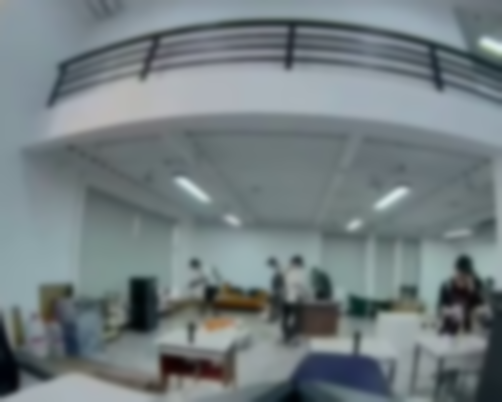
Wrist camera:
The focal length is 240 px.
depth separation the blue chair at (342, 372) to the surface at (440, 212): 3.24 meters
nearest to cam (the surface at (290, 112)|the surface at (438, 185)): The surface at (290, 112)
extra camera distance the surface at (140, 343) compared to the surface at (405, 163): 0.59 meters
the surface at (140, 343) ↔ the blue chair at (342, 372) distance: 3.84 meters
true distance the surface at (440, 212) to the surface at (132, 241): 6.28 meters
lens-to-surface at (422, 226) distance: 4.19 meters
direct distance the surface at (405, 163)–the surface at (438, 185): 0.96 meters
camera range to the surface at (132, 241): 4.83 meters
